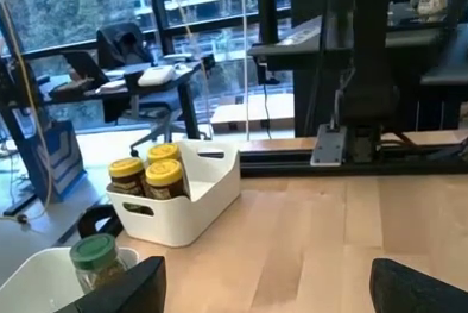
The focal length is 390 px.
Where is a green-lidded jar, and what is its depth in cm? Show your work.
Position in the image: (99, 265)
Edge pixels: (76, 269), (116, 253)
Apparent size = √((116 − 76)² + (269 − 253)²) = 43 px
Actual size ≈ 3.8 cm
Distance = focal length × actual size ÷ apparent size = 390 × 3.8 ÷ 43 = 34.5 cm
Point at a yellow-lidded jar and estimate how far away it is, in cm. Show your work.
Position in the image: (165, 186)
Edge pixels: (161, 159), (168, 198)
Apparent size = √((168 − 161)² + (198 − 159)²) = 40 px
Actual size ≈ 5.4 cm
Distance = focal length × actual size ÷ apparent size = 390 × 5.4 ÷ 40 = 52.6 cm
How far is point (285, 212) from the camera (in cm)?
57.1
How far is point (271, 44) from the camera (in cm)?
99.8
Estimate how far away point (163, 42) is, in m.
3.436
